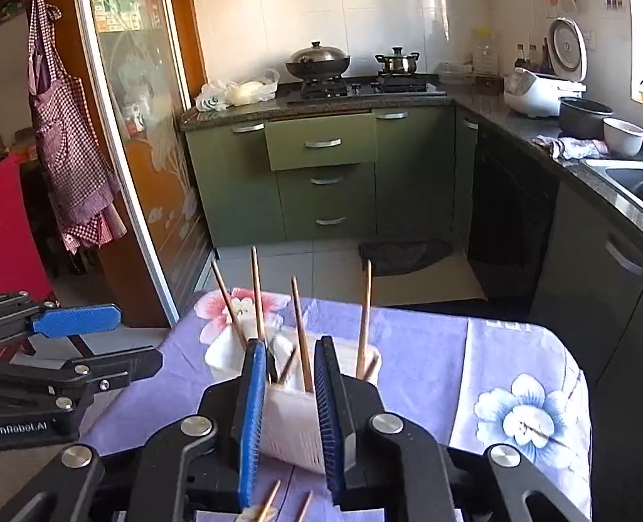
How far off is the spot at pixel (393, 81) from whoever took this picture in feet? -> 5.9 feet from the camera.
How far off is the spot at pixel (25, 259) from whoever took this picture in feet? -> 3.5 feet from the camera.
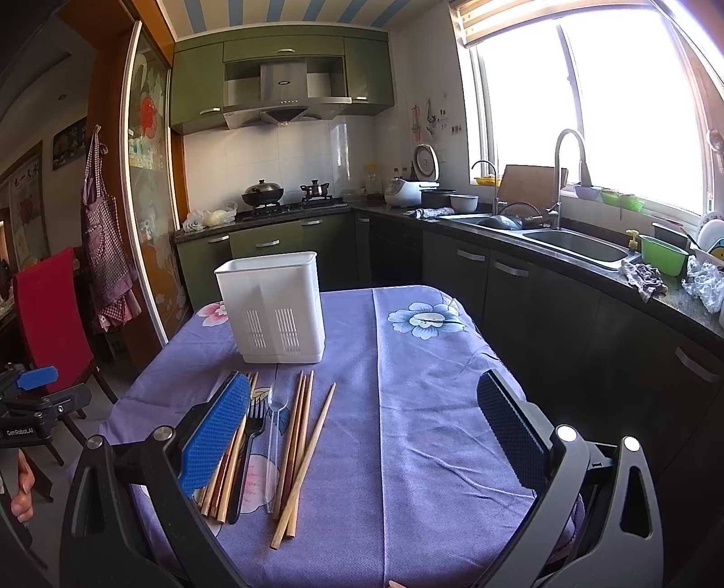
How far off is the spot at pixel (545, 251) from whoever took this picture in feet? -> 2.0 feet from the camera.
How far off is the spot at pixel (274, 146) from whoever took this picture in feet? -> 6.7 feet from the camera.
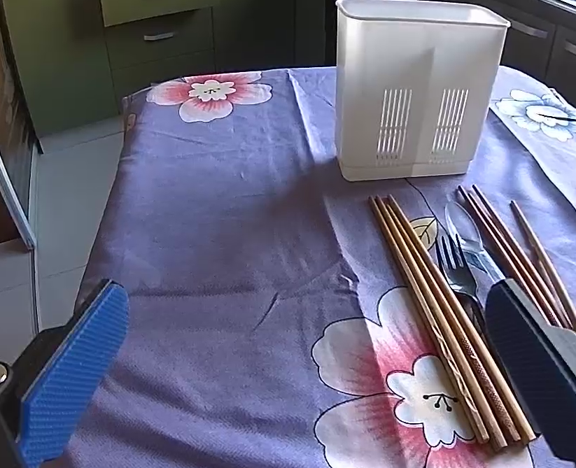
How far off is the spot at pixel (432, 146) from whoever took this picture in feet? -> 1.2 feet from the camera.
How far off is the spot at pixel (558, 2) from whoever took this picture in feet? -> 2.4 feet from the camera.
